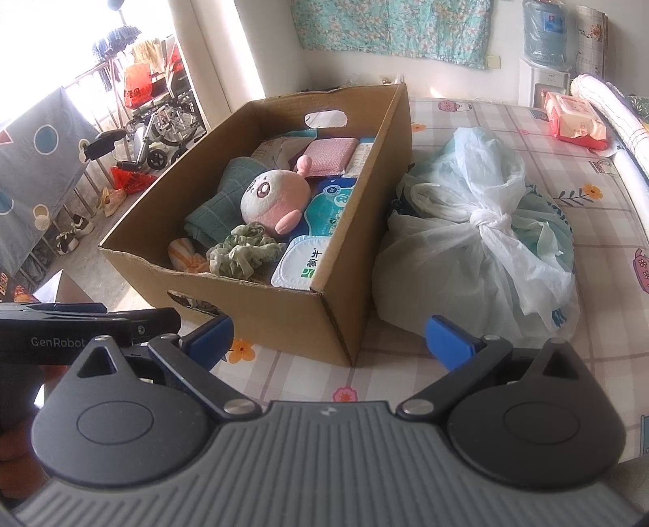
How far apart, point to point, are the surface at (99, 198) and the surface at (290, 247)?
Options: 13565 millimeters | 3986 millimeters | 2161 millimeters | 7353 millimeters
2161 millimeters
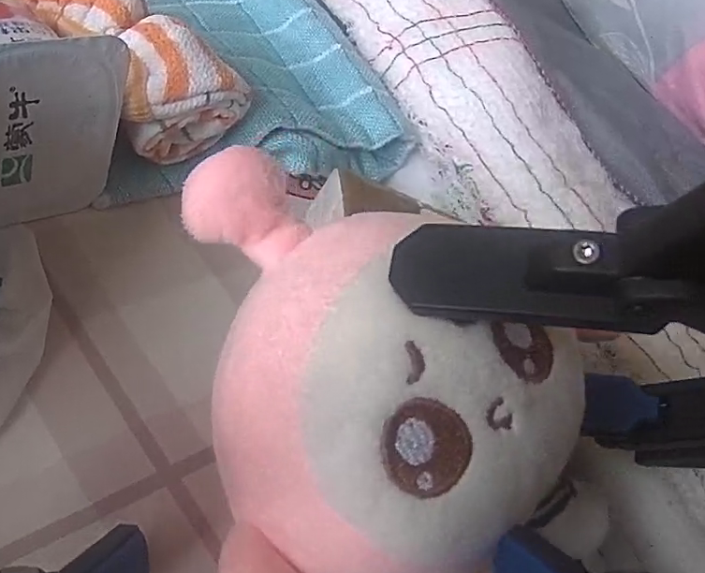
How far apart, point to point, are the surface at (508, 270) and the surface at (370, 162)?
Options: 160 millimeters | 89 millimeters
160 millimeters
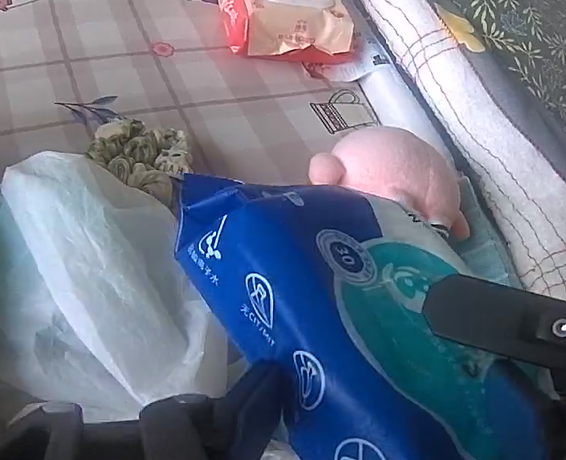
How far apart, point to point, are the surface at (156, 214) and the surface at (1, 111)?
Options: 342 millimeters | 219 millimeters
219 millimeters
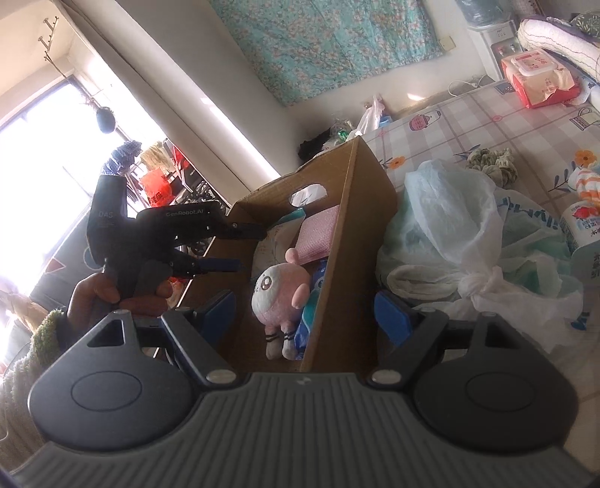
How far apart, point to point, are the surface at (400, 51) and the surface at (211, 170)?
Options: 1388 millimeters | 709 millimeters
1388 millimeters
